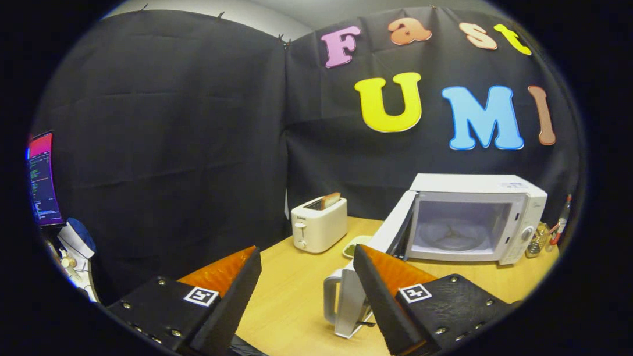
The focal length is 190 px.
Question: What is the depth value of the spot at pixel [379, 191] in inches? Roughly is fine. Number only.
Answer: 32

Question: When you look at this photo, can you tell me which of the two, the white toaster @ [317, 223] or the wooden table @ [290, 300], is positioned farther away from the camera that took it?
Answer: white toaster

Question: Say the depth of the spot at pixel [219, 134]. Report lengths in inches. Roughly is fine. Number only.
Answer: 28

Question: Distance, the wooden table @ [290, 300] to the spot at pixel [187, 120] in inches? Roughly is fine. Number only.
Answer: 31

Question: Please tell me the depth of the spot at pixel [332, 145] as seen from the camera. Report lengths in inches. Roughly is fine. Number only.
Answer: 36

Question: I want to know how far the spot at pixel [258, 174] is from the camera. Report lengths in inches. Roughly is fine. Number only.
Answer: 35

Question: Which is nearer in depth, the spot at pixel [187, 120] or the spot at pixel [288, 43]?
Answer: spot at pixel [187, 120]

